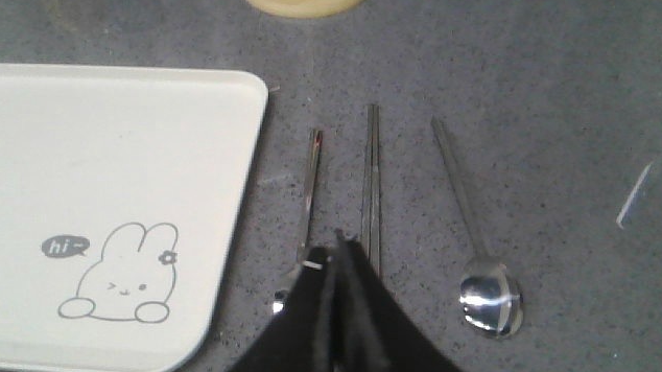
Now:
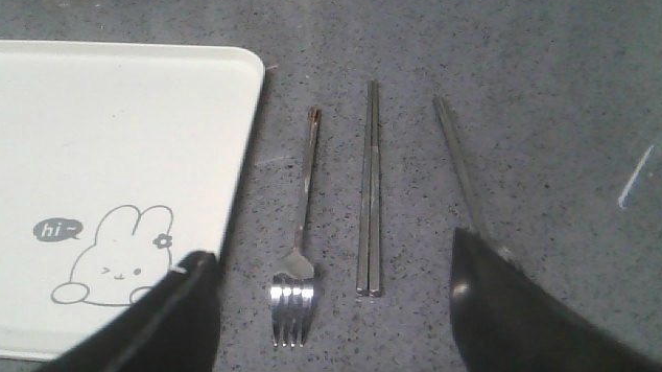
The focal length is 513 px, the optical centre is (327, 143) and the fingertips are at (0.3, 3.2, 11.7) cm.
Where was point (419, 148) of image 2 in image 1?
[418, 168]
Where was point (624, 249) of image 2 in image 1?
[619, 266]
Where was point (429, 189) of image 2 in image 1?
[428, 208]
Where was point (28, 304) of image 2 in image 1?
[36, 318]
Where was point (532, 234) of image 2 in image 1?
[528, 252]
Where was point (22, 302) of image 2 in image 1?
[30, 316]
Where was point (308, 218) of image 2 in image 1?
[310, 235]
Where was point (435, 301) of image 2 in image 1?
[434, 316]
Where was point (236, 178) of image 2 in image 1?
[240, 196]
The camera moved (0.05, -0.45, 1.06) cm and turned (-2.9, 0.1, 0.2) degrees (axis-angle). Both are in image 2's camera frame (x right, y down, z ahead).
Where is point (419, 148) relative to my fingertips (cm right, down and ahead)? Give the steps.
Match in image 1: (418, 168)
Lens distortion: small
Without the rotation = (418, 168) rotated by (2.9, -0.1, -0.2) degrees = (417, 142)
Parallax in y = 142 - 148 = -6 px, too small to triangulate
Depth by eye ≈ 37.5 cm
Right of the camera = (x - centre x) · depth / focal length = (419 - 327) · 37.5 / 513 = 6.7 cm
Down from the camera = (y - centre y) · depth / focal length = (148 - 143) · 37.5 / 513 = 0.4 cm
Offset = (right, down, depth) - fingertips = (6.7, 0.4, 37.5) - (0.3, 3.2, 11.7) = (6.4, -2.8, 25.8) cm
Would closing now pinch that exact spot? no
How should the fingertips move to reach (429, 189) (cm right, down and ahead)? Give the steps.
Match in image 1: (428, 208)
Lens distortion: small
Without the rotation = (428, 208) rotated by (2.9, -0.1, -0.2) degrees = (427, 181)
Parallax in y = 181 - 189 = -8 px, too small to triangulate
Depth by eye ≈ 35.0 cm
Right of the camera = (x - centre x) · depth / focal length = (429 - 327) · 35.0 / 513 = 7.0 cm
Down from the camera = (y - centre y) · depth / focal length = (189 - 143) · 35.0 / 513 = 3.1 cm
Offset = (right, down, depth) - fingertips = (7.0, 3.1, 35.0) - (0.3, 3.2, 11.7) = (6.7, -0.1, 23.3) cm
Would closing now pinch that exact spot? no
